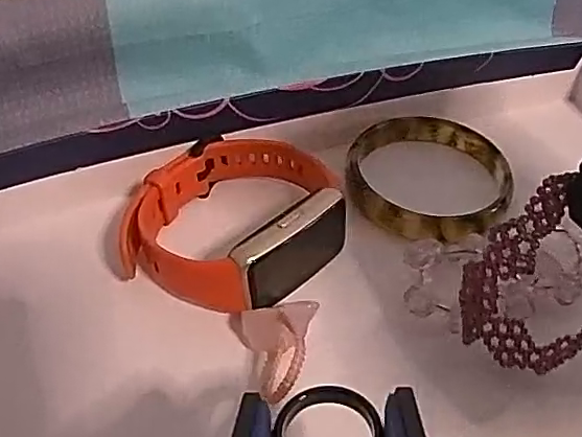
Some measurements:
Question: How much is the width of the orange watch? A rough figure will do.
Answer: 69 mm

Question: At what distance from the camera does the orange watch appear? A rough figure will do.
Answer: 186 mm

